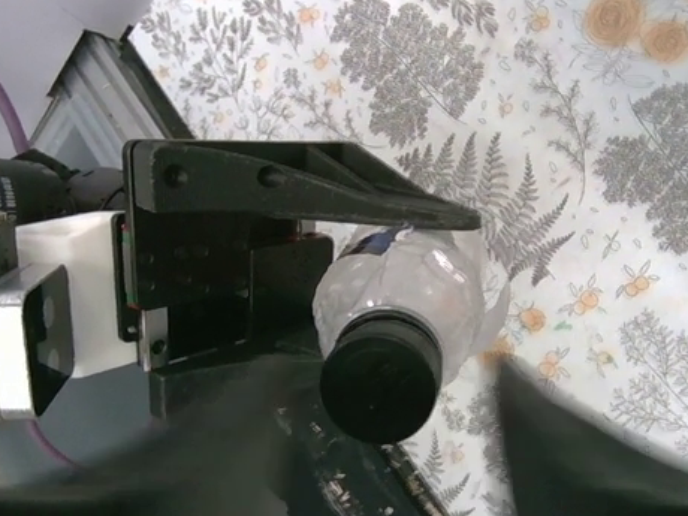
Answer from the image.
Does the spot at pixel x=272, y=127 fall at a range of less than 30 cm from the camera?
Nope.
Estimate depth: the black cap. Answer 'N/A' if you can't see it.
~14 cm.
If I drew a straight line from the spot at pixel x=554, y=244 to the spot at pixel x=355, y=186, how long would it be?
~24 cm.
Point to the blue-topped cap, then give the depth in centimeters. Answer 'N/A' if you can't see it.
N/A
